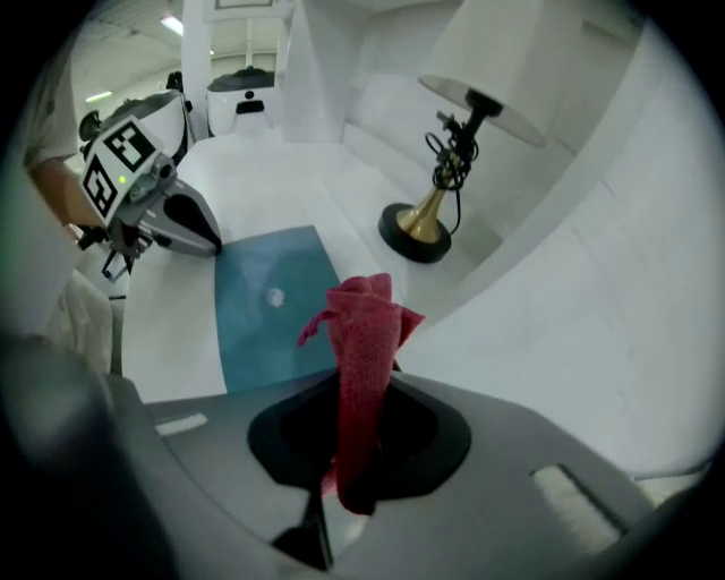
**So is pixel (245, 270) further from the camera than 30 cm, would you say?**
no

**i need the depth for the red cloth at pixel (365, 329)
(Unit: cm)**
About 8.9 cm from the camera.

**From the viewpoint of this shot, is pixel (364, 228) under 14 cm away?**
no

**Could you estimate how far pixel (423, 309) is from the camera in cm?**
I'd say 21.9 cm.

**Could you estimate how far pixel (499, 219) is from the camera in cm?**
The depth is 25.2 cm.

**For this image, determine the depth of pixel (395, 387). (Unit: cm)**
I'd estimate 7.7 cm.

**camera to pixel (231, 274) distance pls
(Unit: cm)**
18.1 cm.

